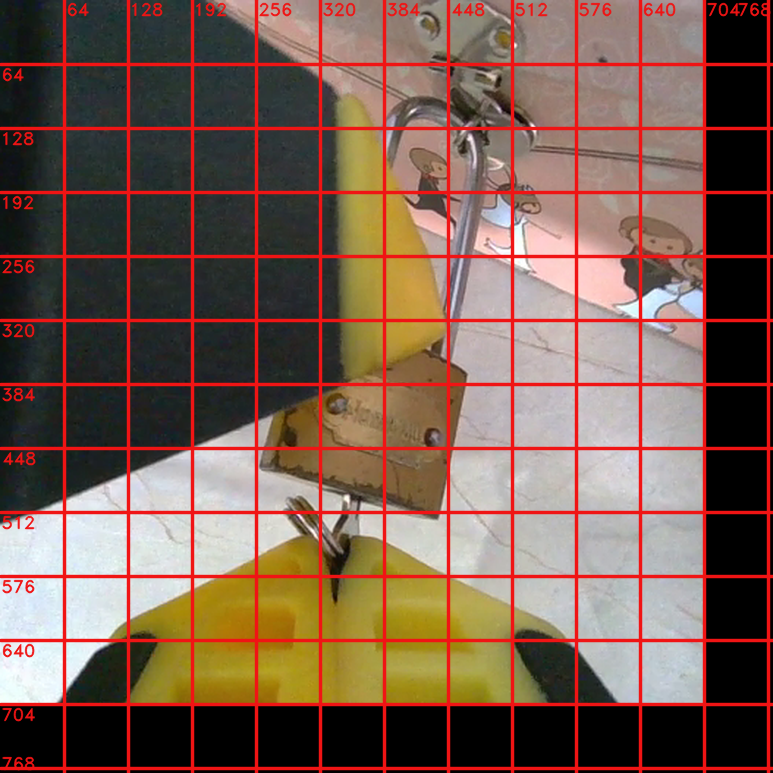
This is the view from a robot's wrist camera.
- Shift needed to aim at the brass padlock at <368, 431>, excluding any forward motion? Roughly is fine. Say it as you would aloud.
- Right: one centimetre, up: two centimetres.
